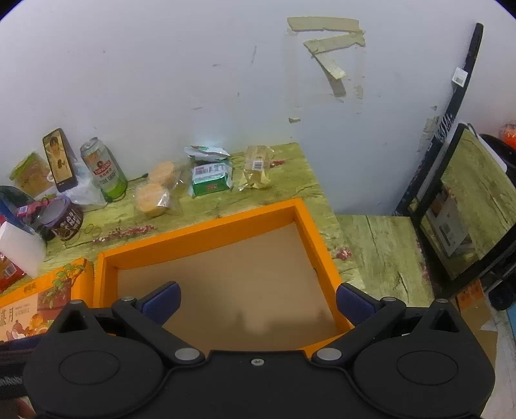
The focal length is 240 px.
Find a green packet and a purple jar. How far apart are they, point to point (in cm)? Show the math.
Green packet: at (210, 178), depth ≈ 49.2 cm
Purple jar: at (61, 216), depth ≈ 44.1 cm
Offset across the image ≈ 38.4 cm
Depth offset = 49.2 - 44.1 = 5.1 cm
Straight-line distance = √(offset across the image² + depth offset²) = √(38.4² + 5.1²) = 38.7 cm
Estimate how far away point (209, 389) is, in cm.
4.4
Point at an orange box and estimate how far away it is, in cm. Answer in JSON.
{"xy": [201, 238], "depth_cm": 39.9}
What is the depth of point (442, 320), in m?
0.067
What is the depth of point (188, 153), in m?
0.484
